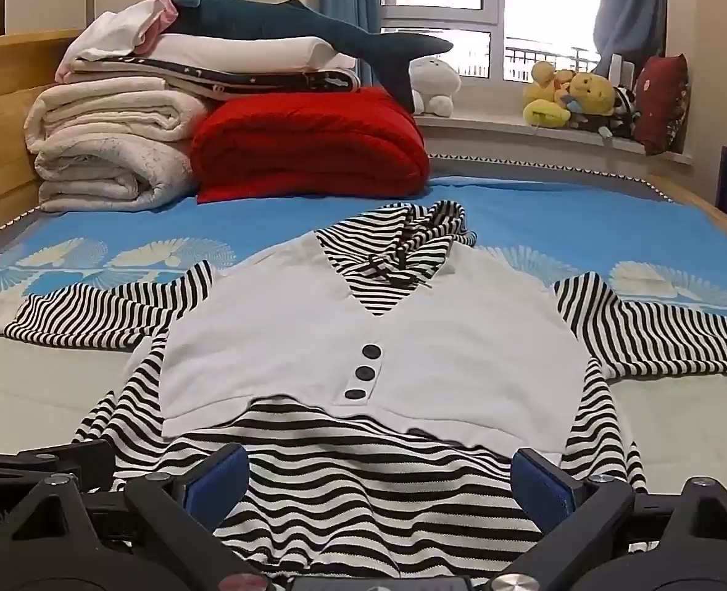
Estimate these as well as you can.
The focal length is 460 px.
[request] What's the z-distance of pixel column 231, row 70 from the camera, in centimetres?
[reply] 106.2 cm
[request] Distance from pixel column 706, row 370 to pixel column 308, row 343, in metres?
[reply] 0.482 m
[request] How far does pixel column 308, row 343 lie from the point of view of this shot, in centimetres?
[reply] 47.2 cm
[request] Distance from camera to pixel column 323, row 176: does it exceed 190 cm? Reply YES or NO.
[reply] NO
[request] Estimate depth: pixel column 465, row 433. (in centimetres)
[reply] 34.0 cm
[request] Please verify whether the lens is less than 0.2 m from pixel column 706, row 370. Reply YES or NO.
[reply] NO
